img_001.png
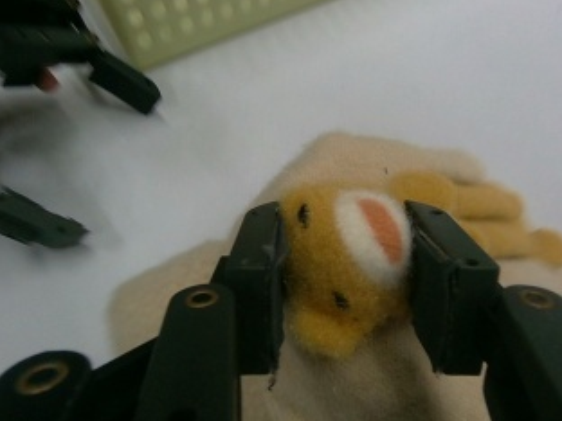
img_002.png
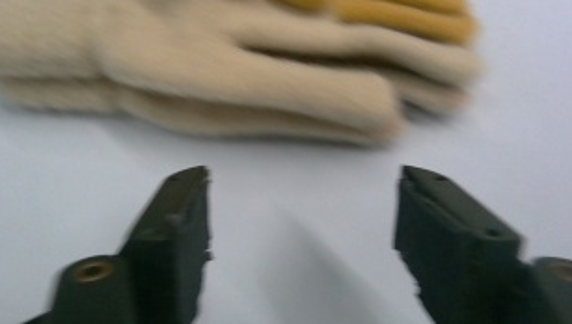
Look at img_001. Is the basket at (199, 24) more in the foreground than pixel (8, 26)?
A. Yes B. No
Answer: B
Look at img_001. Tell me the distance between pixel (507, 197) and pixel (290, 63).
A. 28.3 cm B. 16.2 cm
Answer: B
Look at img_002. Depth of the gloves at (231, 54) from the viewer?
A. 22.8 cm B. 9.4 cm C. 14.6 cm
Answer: C
